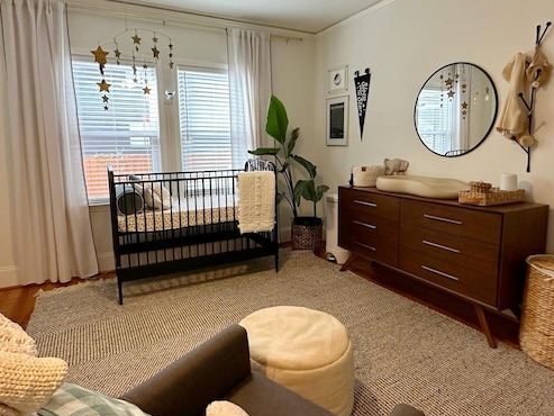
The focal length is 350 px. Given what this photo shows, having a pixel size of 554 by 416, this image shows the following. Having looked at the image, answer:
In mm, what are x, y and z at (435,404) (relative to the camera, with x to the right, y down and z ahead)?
(759, 934, 1697)

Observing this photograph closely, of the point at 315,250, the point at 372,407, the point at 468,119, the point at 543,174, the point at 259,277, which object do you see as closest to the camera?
the point at 372,407

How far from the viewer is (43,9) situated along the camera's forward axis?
2.93 meters

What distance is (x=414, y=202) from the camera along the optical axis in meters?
2.54

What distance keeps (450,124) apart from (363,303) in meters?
1.61

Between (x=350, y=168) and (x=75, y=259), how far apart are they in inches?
116

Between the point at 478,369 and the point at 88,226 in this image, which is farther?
the point at 88,226

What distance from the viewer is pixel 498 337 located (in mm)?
2267

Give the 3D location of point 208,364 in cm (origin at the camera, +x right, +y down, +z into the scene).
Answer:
(-22, 50, 115)

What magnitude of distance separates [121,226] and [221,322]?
3.64 feet

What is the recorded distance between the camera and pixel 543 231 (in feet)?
7.23

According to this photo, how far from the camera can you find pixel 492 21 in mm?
2391

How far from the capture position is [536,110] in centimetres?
221

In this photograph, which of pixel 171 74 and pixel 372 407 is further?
pixel 171 74

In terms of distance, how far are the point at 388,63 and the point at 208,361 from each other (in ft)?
10.4

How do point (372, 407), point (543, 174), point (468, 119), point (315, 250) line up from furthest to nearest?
1. point (315, 250)
2. point (468, 119)
3. point (543, 174)
4. point (372, 407)

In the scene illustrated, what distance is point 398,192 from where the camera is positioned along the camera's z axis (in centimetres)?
276

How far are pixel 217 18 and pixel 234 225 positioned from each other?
222cm

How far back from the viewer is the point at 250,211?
3108mm

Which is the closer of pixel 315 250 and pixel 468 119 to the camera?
pixel 468 119

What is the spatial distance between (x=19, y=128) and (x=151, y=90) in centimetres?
117

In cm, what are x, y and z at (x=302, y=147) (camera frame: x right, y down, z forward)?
(34, -78, 444)

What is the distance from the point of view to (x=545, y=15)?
2.10m
